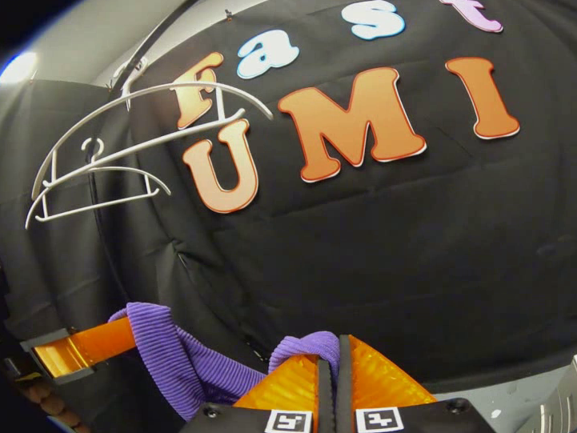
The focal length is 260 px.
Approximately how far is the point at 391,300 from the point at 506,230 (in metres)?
0.461

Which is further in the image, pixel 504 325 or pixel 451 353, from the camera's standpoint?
pixel 451 353

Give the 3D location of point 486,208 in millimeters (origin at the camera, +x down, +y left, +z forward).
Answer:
(-35, -570, 589)

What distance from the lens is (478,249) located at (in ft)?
2.031

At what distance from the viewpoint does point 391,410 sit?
0.189 feet

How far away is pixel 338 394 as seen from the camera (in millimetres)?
78

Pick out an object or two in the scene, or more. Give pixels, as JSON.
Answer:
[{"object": "white hangers", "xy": [134, 147]}, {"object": "cloth", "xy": [167, 351]}]

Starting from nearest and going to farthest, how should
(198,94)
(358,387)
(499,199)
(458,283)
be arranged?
(358,387) < (499,199) < (458,283) < (198,94)

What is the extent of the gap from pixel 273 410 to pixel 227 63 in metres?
1.092

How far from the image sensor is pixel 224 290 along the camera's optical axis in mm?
1063

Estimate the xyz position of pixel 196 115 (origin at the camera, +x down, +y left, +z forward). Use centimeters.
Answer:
(-44.7, 37.5, 90.2)

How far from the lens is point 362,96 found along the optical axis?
0.673m

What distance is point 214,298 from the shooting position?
1.058 m

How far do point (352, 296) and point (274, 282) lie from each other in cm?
29.7

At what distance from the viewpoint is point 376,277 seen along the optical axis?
2.526ft

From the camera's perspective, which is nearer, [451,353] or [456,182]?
[456,182]

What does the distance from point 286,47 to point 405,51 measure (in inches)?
16.53

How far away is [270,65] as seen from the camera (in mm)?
778
